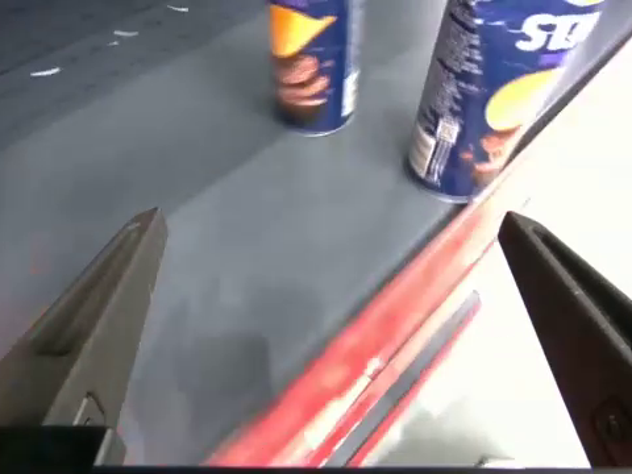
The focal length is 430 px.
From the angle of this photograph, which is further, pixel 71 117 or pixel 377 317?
pixel 71 117

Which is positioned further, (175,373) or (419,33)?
(419,33)

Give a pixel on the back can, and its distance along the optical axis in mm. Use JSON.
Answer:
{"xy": [311, 66], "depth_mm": 304}

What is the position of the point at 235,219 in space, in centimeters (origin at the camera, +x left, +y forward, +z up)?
(5.6, 29.9, 1.2)

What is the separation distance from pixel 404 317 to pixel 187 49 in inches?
12.92

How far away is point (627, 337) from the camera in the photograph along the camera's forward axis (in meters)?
0.084

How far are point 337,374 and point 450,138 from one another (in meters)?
0.165

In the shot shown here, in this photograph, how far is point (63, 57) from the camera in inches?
13.43

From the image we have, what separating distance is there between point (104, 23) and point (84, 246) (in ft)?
0.642

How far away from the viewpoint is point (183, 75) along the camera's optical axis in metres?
0.402

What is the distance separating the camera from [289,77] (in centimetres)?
31.8

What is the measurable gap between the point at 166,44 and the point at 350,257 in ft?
0.915

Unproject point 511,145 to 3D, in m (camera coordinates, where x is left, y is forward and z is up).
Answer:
(-0.127, 0.283, 0.059)

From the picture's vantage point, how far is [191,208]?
12.02 inches

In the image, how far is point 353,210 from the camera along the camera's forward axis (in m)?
0.302

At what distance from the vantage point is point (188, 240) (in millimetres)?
289

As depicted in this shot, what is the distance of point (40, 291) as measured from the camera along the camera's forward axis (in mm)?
267

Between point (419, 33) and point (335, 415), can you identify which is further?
point (419, 33)
